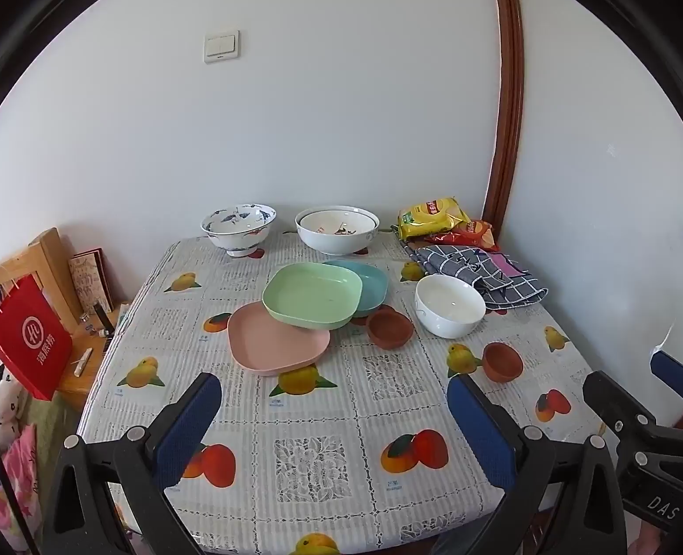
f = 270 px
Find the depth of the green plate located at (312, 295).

About 17.2 inches.

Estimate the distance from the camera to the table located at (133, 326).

Approximately 15.2 inches.

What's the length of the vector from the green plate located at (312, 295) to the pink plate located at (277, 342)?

Close to 3.8 inches.

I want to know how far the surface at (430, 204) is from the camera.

Looks like 26.5 inches.

